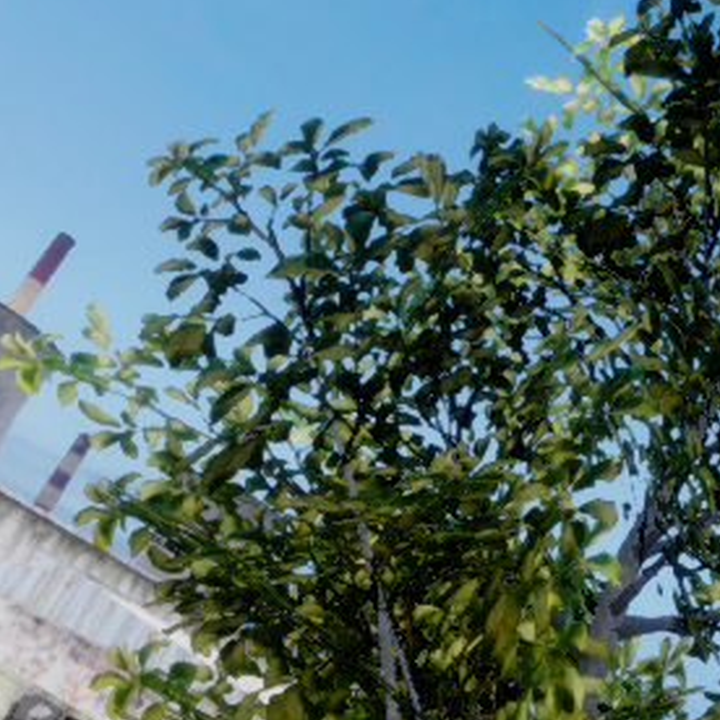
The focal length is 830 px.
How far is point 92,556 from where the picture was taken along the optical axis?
30678mm

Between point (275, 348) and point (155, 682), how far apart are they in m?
2.03

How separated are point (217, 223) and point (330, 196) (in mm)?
434

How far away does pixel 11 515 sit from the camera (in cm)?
2865

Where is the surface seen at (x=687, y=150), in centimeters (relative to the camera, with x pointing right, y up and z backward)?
(179, 111, -464)

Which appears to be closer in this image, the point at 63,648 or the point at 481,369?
the point at 481,369

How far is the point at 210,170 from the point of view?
3.46 meters

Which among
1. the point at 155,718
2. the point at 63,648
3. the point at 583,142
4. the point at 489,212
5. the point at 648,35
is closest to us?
the point at 489,212

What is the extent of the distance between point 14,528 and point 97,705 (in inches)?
755

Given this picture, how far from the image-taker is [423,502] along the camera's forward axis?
6.78 ft

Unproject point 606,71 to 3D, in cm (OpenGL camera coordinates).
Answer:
(154, 174, -538)

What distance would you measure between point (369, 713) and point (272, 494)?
115 centimetres

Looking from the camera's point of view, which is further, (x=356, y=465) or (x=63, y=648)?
(x=63, y=648)

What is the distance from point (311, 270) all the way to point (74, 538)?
101 feet

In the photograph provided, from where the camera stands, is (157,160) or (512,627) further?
(157,160)

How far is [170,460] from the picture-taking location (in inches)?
111

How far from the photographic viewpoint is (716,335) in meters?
3.73

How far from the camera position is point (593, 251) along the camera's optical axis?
507 centimetres

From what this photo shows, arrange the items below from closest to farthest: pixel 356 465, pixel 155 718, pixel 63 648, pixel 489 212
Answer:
pixel 489 212
pixel 155 718
pixel 356 465
pixel 63 648

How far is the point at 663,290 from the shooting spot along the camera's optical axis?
5.46m

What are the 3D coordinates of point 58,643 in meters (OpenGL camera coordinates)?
(-4.63, -4.42, -12.71)

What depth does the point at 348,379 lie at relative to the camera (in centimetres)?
515

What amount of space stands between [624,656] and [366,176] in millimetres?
4142
